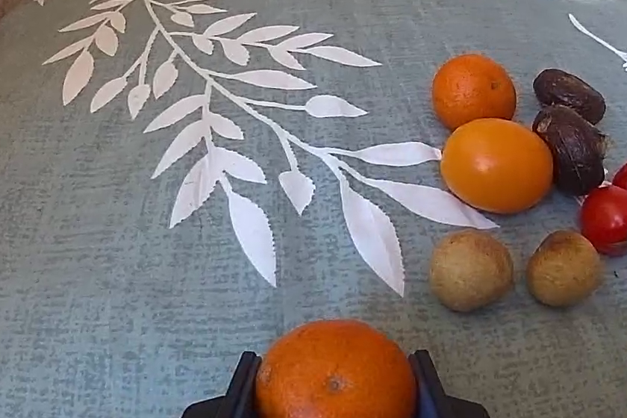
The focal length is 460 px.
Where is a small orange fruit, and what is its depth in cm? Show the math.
Position in the image: (337, 388)
Edge pixels: (255, 397), (416, 397)
Size in the image = 416 - 255 = 161 px
Physical size ~ 3.7 cm
Depth = focal length * physical size / size in the image = 460 * 3.7 / 161 = 10.6 cm
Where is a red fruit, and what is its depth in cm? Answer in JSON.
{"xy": [610, 213], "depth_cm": 15.2}
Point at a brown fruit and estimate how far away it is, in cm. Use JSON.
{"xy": [565, 270], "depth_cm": 13.6}
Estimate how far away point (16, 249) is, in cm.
15.4
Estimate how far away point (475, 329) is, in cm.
14.1
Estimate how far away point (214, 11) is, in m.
0.278
